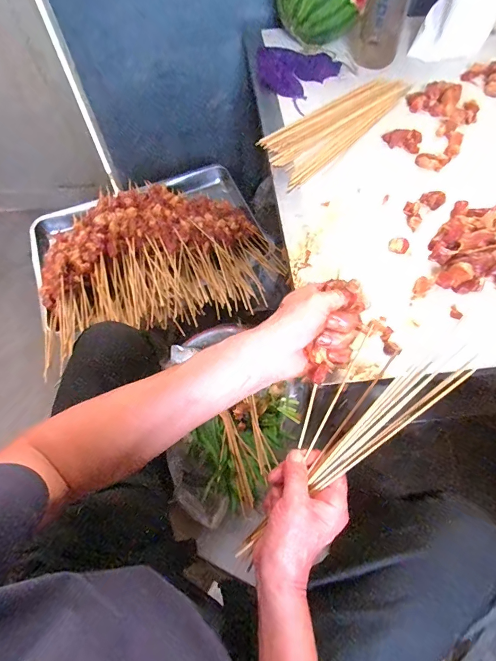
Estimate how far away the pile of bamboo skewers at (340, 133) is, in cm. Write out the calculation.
Edges: (269, 164), (410, 88)
True size ≈ 27.1 cm
Size in the image = sqrt((410 - 269)^2 + (164 - 88)^2) = 160 px
Focal length ≈ 370 px
Depth = focal length * true size / size in the image = 370 * 27.1 / 160 = 62.7 cm
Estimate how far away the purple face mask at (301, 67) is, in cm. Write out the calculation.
Edges: (256, 63), (339, 72)
True size ≈ 16.1 cm
Size in the image = sqrt((339 - 256)^2 + (72 - 63)^2) = 83 px
Depth = focal length * true size / size in the image = 370 * 16.1 / 83 = 71.8 cm
